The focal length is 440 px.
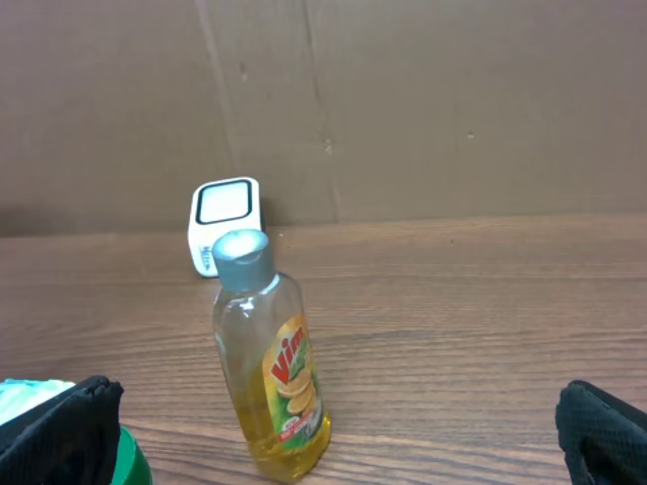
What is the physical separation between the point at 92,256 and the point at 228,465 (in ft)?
1.623

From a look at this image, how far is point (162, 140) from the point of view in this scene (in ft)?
2.231

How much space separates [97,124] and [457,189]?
558 millimetres

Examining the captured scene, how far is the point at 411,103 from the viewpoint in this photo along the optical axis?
0.556 m

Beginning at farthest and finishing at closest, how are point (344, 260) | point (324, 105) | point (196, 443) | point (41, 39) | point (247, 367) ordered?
point (41, 39) → point (324, 105) → point (344, 260) → point (196, 443) → point (247, 367)

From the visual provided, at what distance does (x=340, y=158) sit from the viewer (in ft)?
2.020

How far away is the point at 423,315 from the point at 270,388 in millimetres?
208

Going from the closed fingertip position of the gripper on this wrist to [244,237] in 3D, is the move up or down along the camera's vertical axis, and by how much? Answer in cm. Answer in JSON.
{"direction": "up", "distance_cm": 3.7}

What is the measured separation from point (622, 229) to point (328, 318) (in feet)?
1.218

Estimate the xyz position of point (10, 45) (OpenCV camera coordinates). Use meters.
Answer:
(-0.467, -0.296, 0.675)

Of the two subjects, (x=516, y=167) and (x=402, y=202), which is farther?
(x=402, y=202)

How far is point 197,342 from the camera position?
44.0cm

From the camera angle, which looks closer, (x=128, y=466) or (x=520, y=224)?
(x=128, y=466)

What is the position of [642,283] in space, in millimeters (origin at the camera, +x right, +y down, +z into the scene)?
(311, 40, 405)

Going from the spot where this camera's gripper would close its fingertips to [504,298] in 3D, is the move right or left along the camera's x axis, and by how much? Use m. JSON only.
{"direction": "right", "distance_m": 0.173}

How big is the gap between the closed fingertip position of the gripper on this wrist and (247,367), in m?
0.165

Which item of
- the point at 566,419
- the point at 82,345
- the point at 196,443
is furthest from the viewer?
the point at 82,345

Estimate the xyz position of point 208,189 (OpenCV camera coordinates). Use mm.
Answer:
(-155, -72, 602)

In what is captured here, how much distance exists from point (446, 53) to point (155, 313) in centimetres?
45.8

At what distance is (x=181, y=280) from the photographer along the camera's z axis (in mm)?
568

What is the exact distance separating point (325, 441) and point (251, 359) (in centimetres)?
9.5

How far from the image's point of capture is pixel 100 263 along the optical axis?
0.659 m

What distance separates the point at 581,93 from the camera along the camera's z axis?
49.8 centimetres

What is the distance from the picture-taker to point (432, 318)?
1.356 ft

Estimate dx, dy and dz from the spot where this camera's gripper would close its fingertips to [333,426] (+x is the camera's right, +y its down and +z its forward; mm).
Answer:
(2, 100, 223)

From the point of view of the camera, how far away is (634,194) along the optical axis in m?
0.532

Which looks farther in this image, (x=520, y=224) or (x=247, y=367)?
(x=520, y=224)
